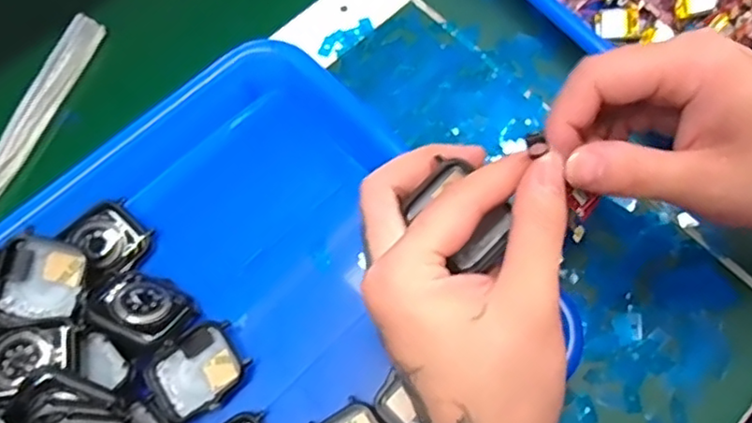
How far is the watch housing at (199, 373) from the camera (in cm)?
30.3
